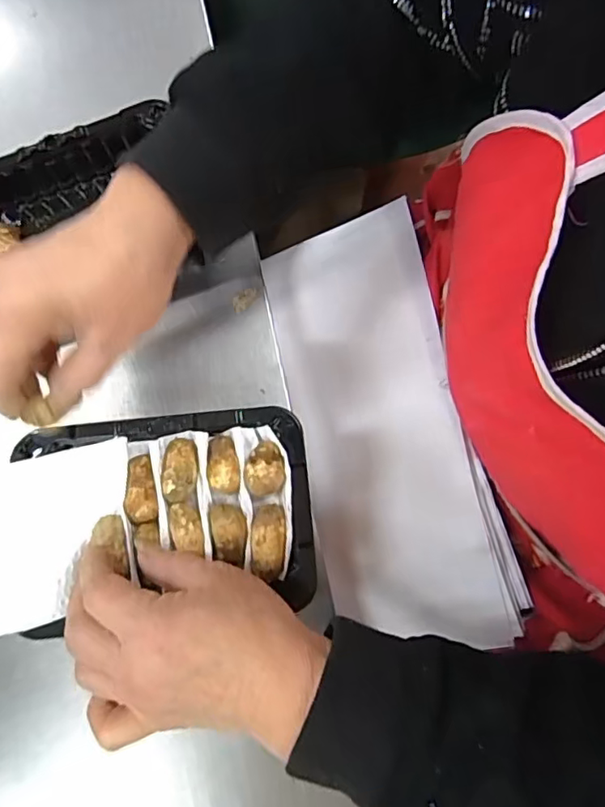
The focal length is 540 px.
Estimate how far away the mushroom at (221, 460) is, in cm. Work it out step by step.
Edges: (223, 433), (223, 494)
True size ≈ 3.8 cm
Size in pixels = 494 - 433 = 61 px
Distance = focal length · true size / size in pixels = 540 · 3.8 / 61 = 33.6 cm
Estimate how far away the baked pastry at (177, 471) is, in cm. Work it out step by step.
Edges: (179, 437), (179, 503)
True size ≈ 4.1 cm
Size in pixels = 503 - 437 = 66 px
Distance = focal length · true size / size in pixels = 540 · 4.1 / 66 = 33.5 cm
